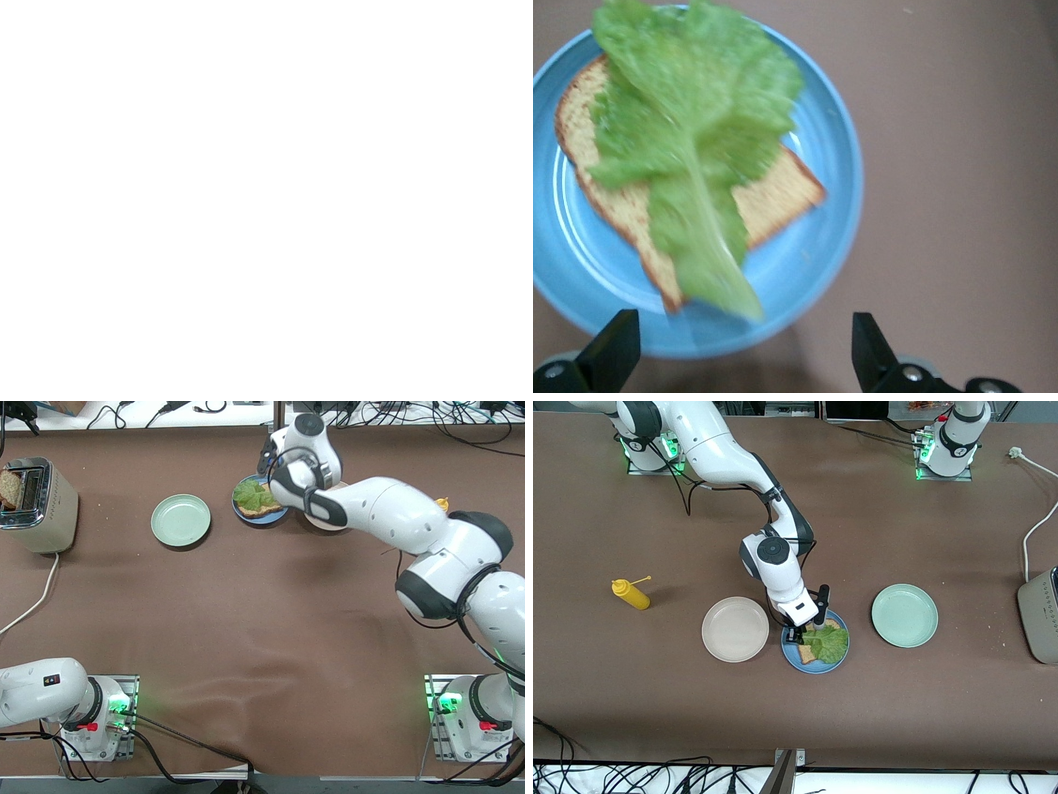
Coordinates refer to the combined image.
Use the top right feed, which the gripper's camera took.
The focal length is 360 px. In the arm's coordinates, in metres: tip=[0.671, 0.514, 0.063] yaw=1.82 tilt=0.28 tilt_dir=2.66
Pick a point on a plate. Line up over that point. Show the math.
Plate: pixel (537, 243)
Where the gripper would land: (747, 318)
Error right in the picture ≈ -0.107 m
Error up in the picture ≈ 0.035 m
Picture right, in the arm's axes = (cos(yaw), sin(yaw)) = (cos(1.82), sin(1.82)) = (-0.247, 0.969)
Picture up, in the arm's axes = (-sin(yaw), cos(yaw)) = (-0.969, -0.247)
Move = error right × picture right + error up × picture up = -0.107 × (-0.247, 0.969) + 0.035 × (-0.969, -0.247) = (-0.007, -0.112) m
New position = tip + move = (0.671, 0.514) + (-0.007, -0.112) = (0.664, 0.402) m
Distance to move = √((-0.007)² + (-0.112)²) = 0.112 m
Lined up already (within 0.02 m)? 0.112 ≥ 0.02, so no
